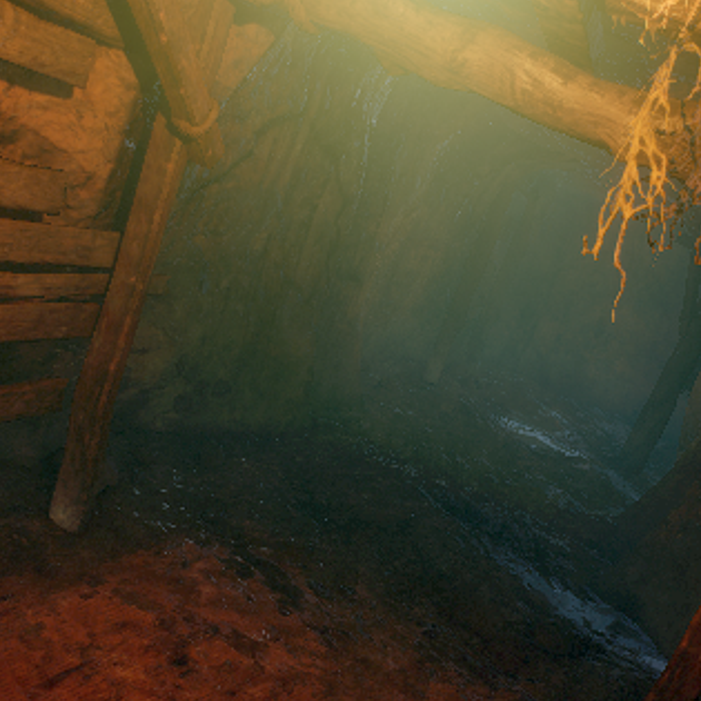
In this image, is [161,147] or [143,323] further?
[143,323]

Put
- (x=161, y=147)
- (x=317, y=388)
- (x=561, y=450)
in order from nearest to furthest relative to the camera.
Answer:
(x=161, y=147) < (x=317, y=388) < (x=561, y=450)

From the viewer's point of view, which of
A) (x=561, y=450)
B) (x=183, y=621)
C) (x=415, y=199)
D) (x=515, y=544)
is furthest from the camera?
(x=561, y=450)

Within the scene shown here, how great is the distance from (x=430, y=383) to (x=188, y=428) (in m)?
6.72

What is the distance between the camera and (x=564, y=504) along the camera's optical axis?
364 inches

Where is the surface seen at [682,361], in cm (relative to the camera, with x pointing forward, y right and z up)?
(1170, 578, -19)

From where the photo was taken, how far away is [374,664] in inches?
187

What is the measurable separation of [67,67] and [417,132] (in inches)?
237

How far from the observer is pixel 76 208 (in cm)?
508

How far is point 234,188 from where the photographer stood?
6732mm

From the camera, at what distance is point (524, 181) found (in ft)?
44.2

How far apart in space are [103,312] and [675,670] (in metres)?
4.24

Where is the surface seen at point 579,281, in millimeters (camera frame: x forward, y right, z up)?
(17081, 5648, 1656)

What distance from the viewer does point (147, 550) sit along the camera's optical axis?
5280 millimetres

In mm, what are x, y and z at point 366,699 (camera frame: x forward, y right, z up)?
(4395, 99, -2256)

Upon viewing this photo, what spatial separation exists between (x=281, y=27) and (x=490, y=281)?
1083cm

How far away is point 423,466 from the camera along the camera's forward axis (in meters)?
9.12

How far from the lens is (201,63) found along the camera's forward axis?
15.4 feet

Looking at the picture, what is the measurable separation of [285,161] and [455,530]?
3894 mm

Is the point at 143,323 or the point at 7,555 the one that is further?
the point at 143,323

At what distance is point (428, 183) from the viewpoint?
1101 cm

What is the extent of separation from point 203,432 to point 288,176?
2.69 meters

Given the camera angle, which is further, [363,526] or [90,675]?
[363,526]
